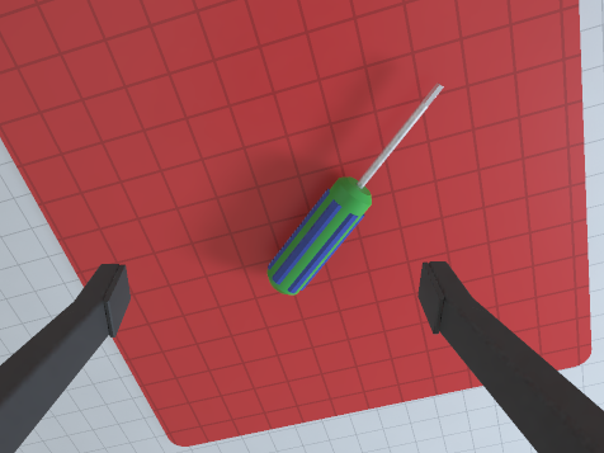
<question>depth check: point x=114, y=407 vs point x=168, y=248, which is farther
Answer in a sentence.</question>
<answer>Seen from the camera, of point x=114, y=407 and point x=168, y=248 the further one is point x=114, y=407.</answer>
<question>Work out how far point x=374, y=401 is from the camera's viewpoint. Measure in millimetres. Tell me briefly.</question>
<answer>Point x=374, y=401 lies at roughly 326 millimetres from the camera.</answer>
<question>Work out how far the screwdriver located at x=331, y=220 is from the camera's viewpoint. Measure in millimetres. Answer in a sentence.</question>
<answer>The camera depth at the screwdriver located at x=331, y=220 is 244 millimetres.</answer>
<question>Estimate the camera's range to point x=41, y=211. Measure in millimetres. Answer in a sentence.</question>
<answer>Relative to the camera, point x=41, y=211 sits at a depth of 261 millimetres.</answer>
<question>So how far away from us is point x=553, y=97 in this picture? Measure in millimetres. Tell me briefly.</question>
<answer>The camera sees point x=553, y=97 at a depth of 240 millimetres.</answer>
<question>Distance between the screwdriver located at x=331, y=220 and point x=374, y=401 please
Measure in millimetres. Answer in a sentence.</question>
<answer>The actual distance between the screwdriver located at x=331, y=220 and point x=374, y=401 is close to 140 millimetres.</answer>
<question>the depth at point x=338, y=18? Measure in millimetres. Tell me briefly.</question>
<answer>The camera sees point x=338, y=18 at a depth of 221 millimetres.</answer>
